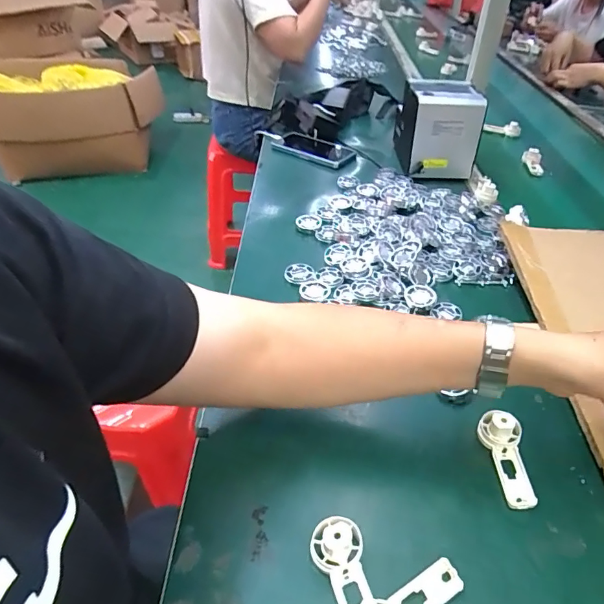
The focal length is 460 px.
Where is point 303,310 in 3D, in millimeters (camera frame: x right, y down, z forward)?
(3, 8, 388)

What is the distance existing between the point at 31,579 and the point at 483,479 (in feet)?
1.11

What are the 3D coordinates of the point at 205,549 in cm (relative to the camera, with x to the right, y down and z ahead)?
(-7.3, 19.3, 35.6)

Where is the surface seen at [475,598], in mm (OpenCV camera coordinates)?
(130, 223, 318)

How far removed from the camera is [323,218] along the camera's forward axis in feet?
2.40

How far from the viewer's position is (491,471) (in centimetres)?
39.7

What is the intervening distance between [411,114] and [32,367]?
0.78m

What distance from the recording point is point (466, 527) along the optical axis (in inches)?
14.21

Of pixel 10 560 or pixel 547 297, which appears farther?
pixel 547 297

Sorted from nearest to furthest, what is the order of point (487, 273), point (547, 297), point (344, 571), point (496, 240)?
1. point (344, 571)
2. point (547, 297)
3. point (487, 273)
4. point (496, 240)

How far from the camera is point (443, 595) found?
0.32m

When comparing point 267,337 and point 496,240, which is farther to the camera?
point 496,240

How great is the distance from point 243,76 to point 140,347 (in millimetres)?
1285

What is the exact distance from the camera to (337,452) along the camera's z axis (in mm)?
434

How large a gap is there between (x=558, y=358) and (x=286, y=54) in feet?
4.08

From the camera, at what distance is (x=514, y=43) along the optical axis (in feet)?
7.10

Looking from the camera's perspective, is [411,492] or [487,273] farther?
[487,273]

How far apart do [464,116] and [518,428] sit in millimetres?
581

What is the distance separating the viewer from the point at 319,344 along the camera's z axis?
37.2cm

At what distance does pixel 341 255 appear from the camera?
639mm

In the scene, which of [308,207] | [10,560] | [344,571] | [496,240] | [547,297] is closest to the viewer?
[10,560]

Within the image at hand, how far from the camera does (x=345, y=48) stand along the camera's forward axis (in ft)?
5.61

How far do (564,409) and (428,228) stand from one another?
0.34 metres
